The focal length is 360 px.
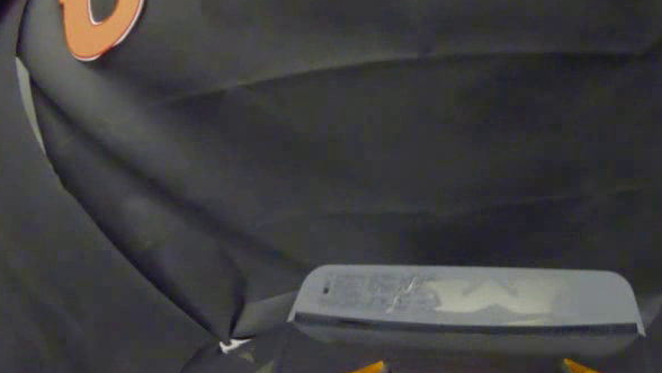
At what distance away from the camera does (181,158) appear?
686mm

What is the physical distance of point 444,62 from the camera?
1.453 feet

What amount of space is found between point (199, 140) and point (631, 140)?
0.753 metres

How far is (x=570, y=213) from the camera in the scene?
1.924 ft

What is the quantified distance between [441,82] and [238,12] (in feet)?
1.068

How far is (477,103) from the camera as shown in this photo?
474 mm

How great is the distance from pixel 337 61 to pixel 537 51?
268mm

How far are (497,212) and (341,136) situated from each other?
33.5 centimetres

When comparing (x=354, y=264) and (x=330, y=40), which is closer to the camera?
(x=330, y=40)

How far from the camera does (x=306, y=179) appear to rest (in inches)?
26.40

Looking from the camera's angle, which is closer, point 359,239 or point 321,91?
point 321,91

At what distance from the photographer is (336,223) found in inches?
29.59

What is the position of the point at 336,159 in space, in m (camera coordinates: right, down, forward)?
(0.007, -0.051, 0.616)

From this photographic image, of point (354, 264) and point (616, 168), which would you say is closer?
point (616, 168)

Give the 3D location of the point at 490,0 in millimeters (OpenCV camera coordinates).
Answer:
(161, -268, 358)

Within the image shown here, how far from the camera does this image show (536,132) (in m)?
0.481

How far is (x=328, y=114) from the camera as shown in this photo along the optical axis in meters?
0.550
